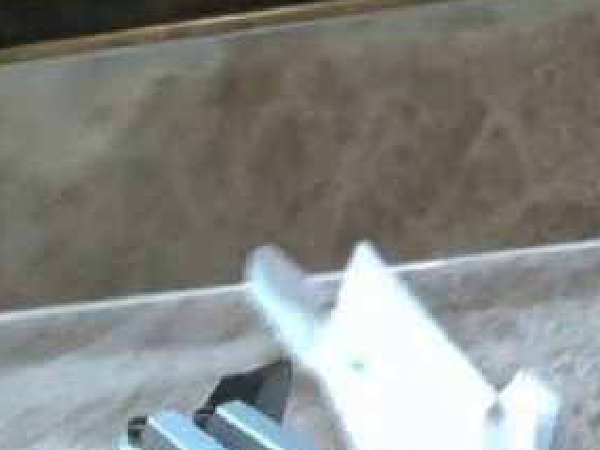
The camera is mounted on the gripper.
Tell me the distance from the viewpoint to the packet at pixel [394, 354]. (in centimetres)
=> 32.2cm, roughly.
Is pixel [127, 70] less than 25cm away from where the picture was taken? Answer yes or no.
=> no
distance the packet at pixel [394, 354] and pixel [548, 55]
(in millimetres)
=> It comes to 164mm.
